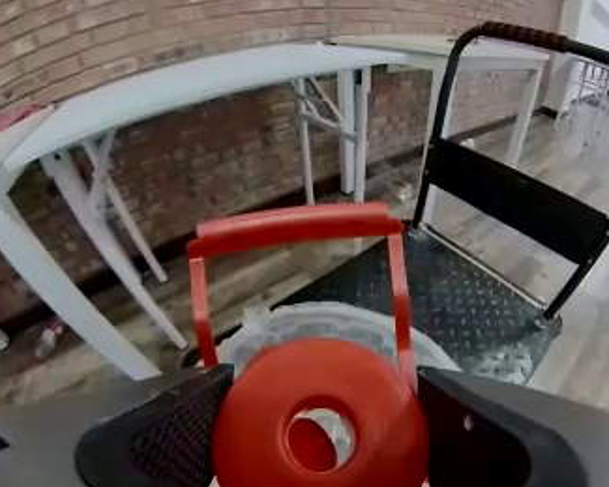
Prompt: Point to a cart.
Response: (469, 304)

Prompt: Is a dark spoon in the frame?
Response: No.

